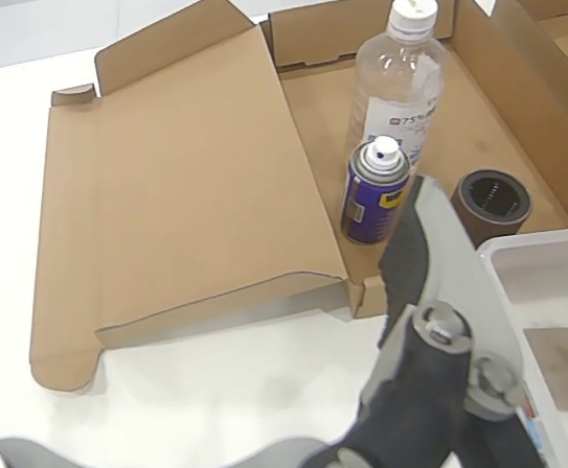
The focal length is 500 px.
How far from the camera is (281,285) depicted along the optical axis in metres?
0.37

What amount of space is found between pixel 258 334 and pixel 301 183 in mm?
129

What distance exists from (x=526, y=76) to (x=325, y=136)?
185 mm

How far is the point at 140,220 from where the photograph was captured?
0.46 metres

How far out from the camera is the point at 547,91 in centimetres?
48.1

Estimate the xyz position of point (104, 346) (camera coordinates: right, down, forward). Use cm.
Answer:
(-14.7, 9.6, 41.3)

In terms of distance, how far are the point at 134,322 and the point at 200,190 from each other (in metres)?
0.14

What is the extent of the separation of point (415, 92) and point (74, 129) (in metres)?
0.36

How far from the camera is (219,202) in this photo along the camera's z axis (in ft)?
1.46

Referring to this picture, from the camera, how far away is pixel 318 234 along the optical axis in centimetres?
40.6

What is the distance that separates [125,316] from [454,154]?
34.6cm

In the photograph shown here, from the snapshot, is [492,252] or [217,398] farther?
[217,398]

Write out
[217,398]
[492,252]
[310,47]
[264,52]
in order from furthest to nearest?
[310,47], [264,52], [217,398], [492,252]

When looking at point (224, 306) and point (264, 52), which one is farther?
point (264, 52)

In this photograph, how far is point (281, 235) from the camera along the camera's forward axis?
414 millimetres

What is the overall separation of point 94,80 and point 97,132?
0.10 m

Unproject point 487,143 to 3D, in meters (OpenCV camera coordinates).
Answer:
(0.194, -0.089, 0.532)

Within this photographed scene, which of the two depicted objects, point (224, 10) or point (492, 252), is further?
point (224, 10)

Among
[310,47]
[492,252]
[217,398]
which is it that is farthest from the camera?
[310,47]

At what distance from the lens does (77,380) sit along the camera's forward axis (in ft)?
1.25

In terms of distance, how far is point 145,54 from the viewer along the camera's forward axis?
53.0 centimetres

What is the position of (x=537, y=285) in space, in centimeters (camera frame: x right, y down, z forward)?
(18.3, 3.5, 42.8)

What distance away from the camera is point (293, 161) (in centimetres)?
44.0
